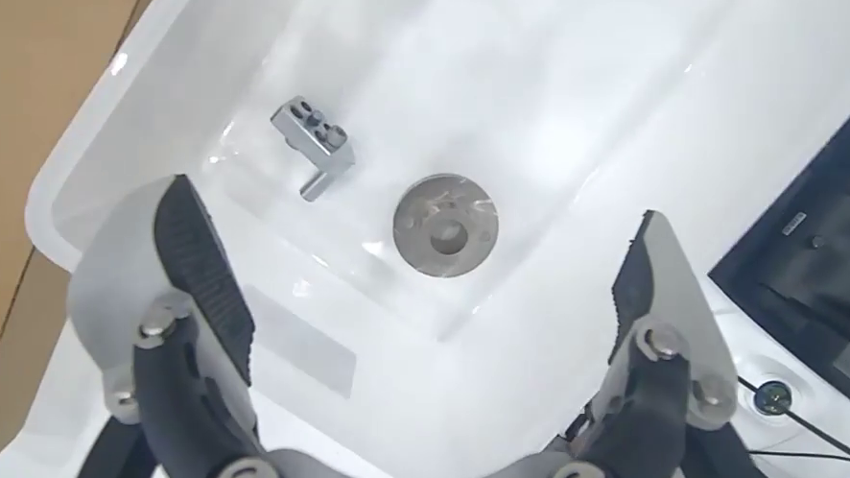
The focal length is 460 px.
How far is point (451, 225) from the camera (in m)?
0.239
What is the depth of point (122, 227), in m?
0.094
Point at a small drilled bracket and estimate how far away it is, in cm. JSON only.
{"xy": [314, 142], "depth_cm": 22.1}
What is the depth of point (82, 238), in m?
0.151
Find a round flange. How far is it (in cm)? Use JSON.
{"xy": [447, 241], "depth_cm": 24.1}
